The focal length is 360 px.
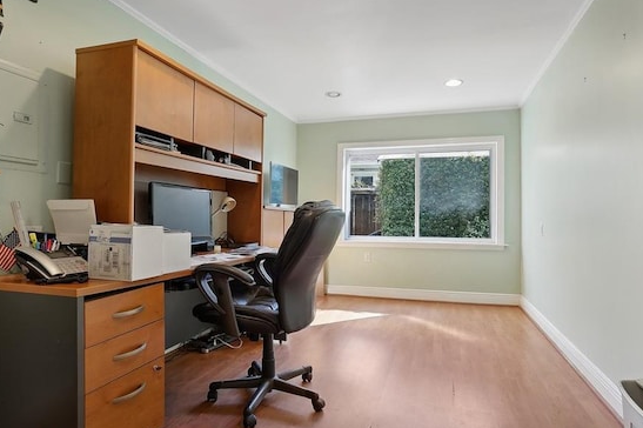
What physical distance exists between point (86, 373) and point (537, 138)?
12.7 feet

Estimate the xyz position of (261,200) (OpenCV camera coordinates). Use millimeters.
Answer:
(-535, -119, 3226)

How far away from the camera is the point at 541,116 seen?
329cm

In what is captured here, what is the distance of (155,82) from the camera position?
205cm

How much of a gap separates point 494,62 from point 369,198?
231cm

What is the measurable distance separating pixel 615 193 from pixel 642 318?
66cm

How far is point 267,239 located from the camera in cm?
335

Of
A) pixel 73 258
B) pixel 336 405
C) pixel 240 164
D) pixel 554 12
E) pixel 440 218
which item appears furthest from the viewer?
pixel 440 218

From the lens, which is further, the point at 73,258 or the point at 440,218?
the point at 440,218

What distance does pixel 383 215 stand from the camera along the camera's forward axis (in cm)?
486

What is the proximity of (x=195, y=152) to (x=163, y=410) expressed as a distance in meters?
1.67

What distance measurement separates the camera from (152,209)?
230cm

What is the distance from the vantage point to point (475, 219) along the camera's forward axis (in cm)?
447

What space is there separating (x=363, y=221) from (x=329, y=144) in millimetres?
1172

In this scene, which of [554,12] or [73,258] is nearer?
[73,258]

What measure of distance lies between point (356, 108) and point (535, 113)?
76.7 inches

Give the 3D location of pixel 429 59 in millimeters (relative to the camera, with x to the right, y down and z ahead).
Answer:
(915, -1301, 3021)

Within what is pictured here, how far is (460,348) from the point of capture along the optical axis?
2.79 meters

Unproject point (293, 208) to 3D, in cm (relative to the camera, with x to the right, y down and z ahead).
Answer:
(-31, -6, 401)

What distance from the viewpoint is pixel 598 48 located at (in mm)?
2085

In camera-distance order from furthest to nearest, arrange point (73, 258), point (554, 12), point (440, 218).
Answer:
point (440, 218) → point (554, 12) → point (73, 258)

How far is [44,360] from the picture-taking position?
1.31m
